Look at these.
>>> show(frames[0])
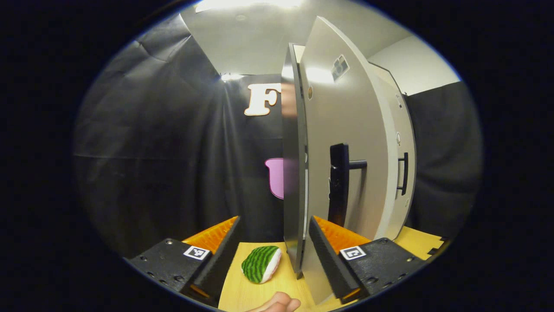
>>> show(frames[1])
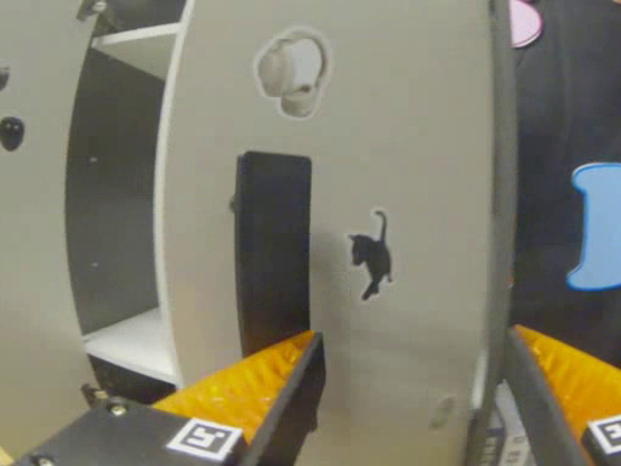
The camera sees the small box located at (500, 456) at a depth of 39 cm.
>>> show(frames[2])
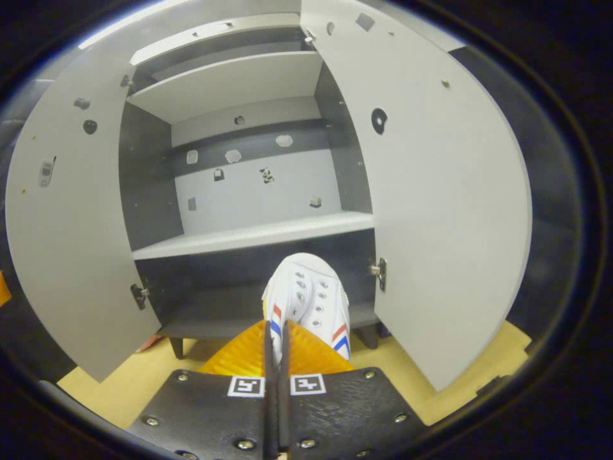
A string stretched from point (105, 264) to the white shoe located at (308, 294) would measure 34 cm.
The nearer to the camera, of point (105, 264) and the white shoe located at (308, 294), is the white shoe located at (308, 294).
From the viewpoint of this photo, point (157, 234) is 42 cm away.
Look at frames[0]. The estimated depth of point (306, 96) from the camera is 32 cm.
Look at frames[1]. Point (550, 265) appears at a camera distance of 71 cm.
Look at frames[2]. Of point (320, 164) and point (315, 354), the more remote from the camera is point (320, 164).
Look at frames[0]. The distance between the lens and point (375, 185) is 11 cm.
